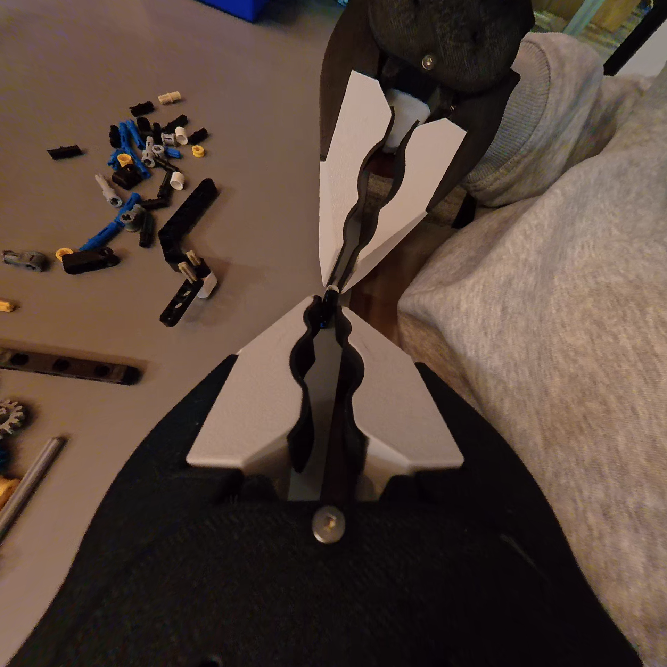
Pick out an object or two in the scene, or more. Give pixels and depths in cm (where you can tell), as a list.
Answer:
- black bent beam (176, 227): 16.3 cm
- grey table (252, 108): 23.2 cm
- small black pin (326, 306)

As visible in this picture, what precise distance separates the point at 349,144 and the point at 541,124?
0.604 ft

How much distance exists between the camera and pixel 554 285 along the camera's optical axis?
144 mm

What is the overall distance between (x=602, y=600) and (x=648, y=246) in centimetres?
15.8

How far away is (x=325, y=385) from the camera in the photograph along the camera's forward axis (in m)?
0.156

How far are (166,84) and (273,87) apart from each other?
0.087m

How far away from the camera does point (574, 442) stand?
108 millimetres

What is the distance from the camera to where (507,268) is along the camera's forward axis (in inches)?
5.43

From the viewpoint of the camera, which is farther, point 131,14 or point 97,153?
point 131,14

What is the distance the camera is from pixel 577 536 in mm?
101

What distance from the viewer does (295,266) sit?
0.182 metres

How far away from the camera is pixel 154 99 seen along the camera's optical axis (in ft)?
0.691

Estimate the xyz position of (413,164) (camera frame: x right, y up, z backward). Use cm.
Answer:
(4.1, 8.6, -14.2)

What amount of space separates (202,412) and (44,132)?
0.234 meters

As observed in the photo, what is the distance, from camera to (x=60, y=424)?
122 mm

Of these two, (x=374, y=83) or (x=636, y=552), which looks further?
(x=374, y=83)

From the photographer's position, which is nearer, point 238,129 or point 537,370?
point 537,370

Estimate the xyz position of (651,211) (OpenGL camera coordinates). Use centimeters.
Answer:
(17.3, 6.6, -15.2)
